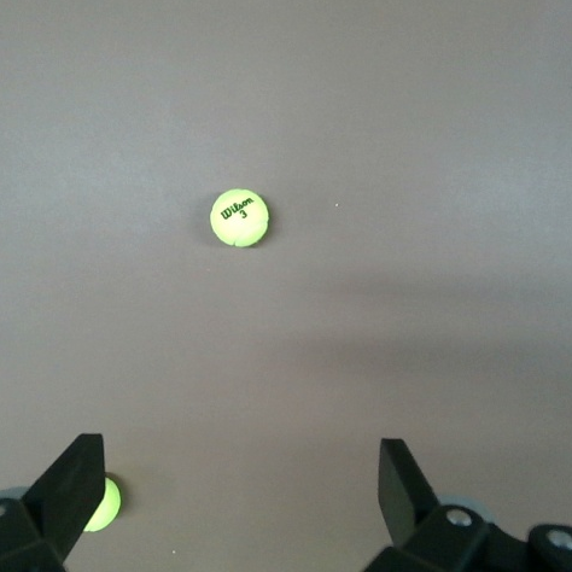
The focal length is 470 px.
Gripper-to-tennis ball @ x=239, y=210 alignment offset, please.
Answer:
1.1 inches left and 4.6 inches up, roughly.
How far must the end effector move forward until its tips are level with the tennis ball @ x=239, y=210?
Answer:
15.1 inches more.
